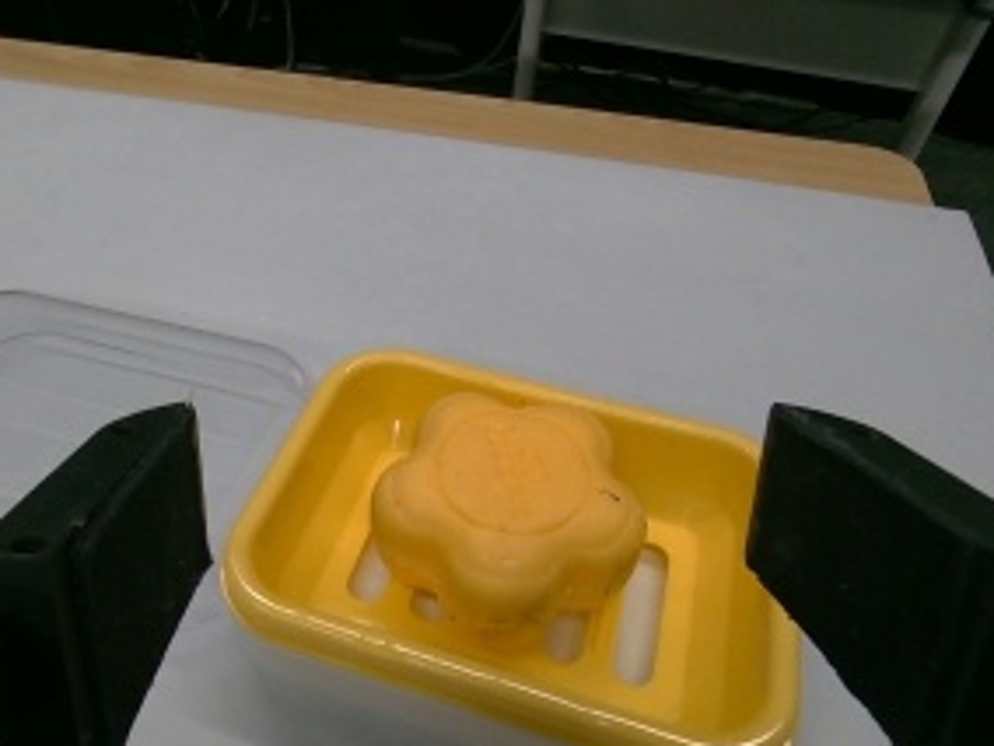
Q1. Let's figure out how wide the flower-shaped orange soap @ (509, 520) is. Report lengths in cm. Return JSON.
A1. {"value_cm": 5.7}

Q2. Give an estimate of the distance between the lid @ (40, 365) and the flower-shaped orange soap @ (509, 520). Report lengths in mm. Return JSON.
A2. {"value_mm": 186}

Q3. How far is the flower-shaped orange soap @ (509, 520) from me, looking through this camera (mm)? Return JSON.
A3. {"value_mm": 169}

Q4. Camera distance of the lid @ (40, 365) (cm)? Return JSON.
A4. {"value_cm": 26.8}

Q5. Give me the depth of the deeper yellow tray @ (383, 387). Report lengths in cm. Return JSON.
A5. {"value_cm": 22.2}

